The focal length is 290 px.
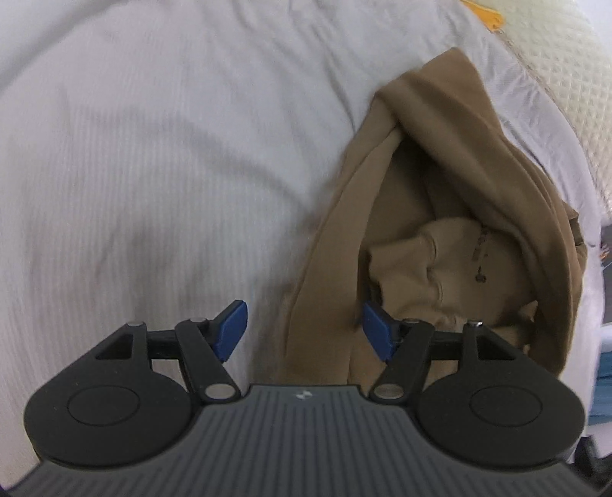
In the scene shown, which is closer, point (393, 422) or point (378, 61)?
point (393, 422)

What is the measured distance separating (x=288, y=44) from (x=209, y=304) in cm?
32.8

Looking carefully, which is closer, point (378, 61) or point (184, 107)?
point (184, 107)

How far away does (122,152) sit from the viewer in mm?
197

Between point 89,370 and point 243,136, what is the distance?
0.777 feet

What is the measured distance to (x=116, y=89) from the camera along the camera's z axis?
203 millimetres

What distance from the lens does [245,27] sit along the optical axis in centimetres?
28.8

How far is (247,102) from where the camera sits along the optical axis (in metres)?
0.262

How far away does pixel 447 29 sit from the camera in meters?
0.501

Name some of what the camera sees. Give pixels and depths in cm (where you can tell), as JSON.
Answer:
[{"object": "pale grey duvet", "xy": [153, 152], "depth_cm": 21.0}, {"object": "brown hoodie", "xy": [440, 198]}]

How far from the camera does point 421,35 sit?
1.603 ft

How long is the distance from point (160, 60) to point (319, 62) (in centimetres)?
20.1

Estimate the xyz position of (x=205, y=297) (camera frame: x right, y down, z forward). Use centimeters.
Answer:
(-7.8, 3.7, 20.7)

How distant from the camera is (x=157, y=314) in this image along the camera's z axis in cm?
18.7

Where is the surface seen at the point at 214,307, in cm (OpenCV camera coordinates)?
(-7.1, 4.4, 20.9)

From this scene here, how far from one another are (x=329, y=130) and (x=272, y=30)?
0.594 feet

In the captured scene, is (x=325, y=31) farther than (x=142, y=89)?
Yes

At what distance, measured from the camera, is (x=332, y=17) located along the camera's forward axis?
1.242 ft
